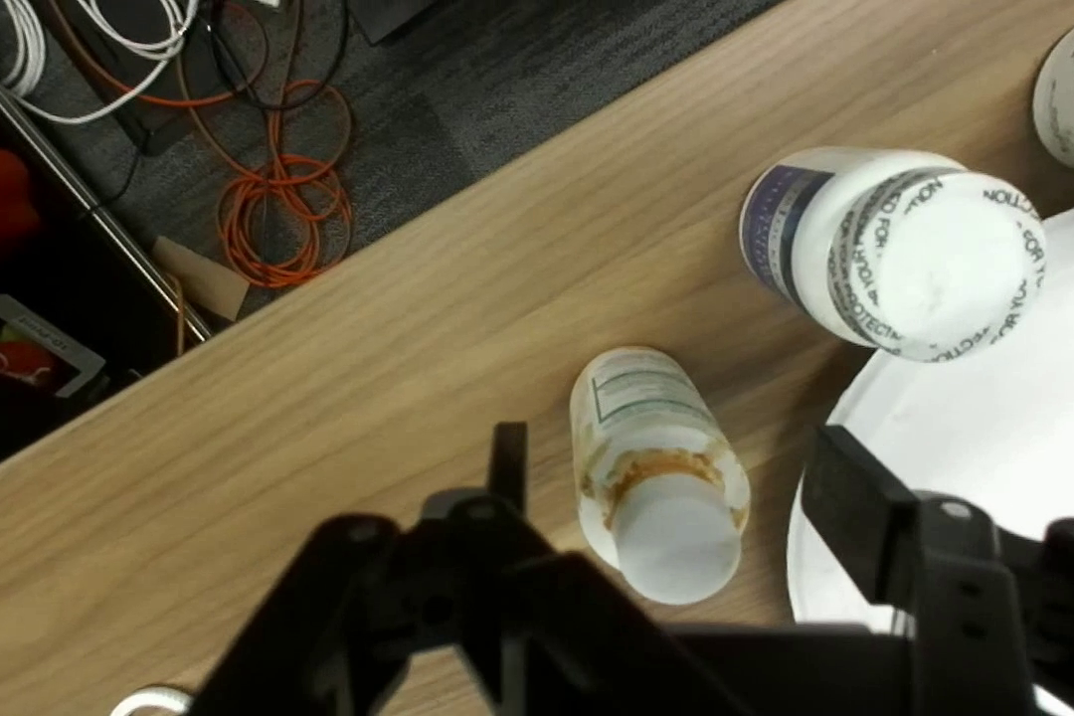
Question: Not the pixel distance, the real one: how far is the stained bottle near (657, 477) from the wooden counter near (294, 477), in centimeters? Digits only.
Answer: 15.2

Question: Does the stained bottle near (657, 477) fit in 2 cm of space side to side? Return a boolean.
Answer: false

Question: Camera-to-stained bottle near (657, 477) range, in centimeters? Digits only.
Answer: 16.3

